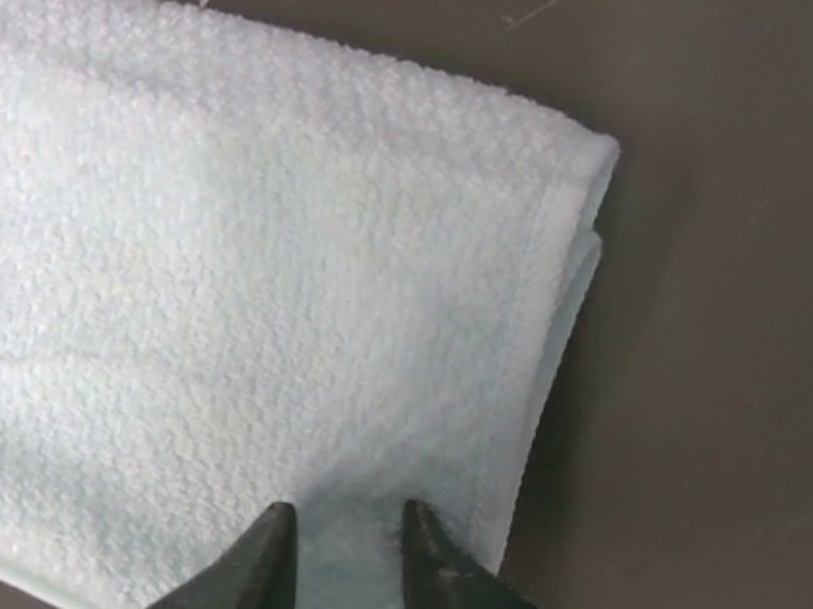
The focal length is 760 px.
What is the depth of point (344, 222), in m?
0.14
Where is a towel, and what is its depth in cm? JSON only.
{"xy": [121, 268], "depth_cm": 16.0}
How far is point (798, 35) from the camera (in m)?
0.13
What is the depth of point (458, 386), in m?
0.14
